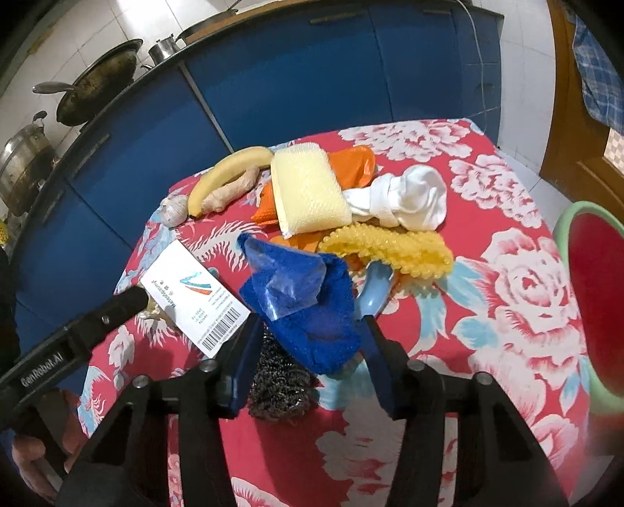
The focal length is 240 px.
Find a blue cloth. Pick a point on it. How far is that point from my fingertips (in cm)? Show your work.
Where the fingertips would meet: pixel (312, 324), depth: about 12.9 cm
Blue cloth: pixel (319, 335), depth: about 11.5 cm
Ahead = object depth - fingertip depth = 11.5 - 12.9 = -1.4 cm
Right of the fingertips: about 0.4 cm
Down from the fingertips: about 0.2 cm
Distance = sqrt(ahead^2 + right^2 + down^2) = sqrt((-1.4)^2 + 0.4^2 + 0.2^2) = 1.5 cm
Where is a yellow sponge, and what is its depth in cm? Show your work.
Location: (311, 203)
Opposite edges: (274, 195), (337, 181)
Apparent size = sqrt((337 - 274)^2 + (195 - 181)^2) = 65 px
Actual size: about 5.2 cm
Distance = focal length * actual size / apparent size = 240 * 5.2 / 65 = 19.2 cm
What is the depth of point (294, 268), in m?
0.131
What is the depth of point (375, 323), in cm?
10.5
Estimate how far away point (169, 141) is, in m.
0.423
